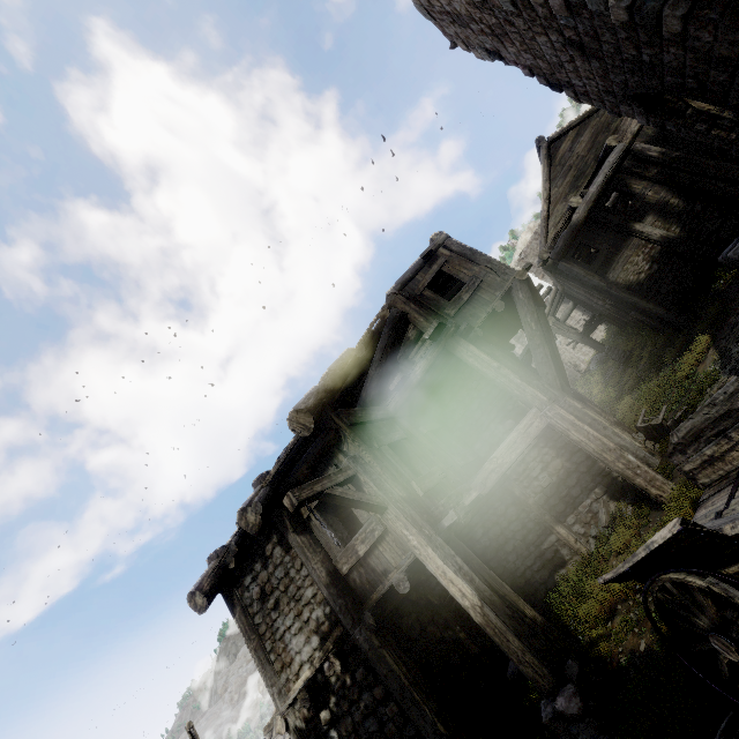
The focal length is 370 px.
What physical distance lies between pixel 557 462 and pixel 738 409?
619cm

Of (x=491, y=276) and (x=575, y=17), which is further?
(x=491, y=276)

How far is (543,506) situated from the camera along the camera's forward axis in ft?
31.1

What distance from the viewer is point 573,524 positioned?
9141mm

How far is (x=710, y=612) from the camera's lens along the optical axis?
2973 millimetres

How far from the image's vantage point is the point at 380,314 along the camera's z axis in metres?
9.15

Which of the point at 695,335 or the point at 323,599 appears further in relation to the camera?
the point at 695,335

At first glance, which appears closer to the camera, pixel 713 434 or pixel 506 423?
pixel 713 434

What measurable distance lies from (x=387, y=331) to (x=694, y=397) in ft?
23.7

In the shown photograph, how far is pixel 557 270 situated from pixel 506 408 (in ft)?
32.2

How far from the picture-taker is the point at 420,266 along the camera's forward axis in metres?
11.6

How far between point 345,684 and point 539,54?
14.7 m

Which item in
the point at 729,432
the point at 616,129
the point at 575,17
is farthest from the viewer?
the point at 616,129

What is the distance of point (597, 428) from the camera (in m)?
8.91

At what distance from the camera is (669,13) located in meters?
5.65

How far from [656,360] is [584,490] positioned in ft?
29.7

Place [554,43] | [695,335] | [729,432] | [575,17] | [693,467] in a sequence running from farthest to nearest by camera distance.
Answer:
[695,335] → [554,43] → [575,17] → [693,467] → [729,432]

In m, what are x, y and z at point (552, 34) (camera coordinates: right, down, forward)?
(3.99, -7.31, 8.05)

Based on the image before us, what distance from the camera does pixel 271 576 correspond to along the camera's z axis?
786 cm

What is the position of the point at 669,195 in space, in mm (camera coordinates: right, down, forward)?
(11809, -6849, 14562)

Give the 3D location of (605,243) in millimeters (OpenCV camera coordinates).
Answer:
(10110, -5414, 15820)

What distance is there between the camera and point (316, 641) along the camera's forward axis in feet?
23.2

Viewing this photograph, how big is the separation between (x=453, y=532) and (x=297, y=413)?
3408 millimetres
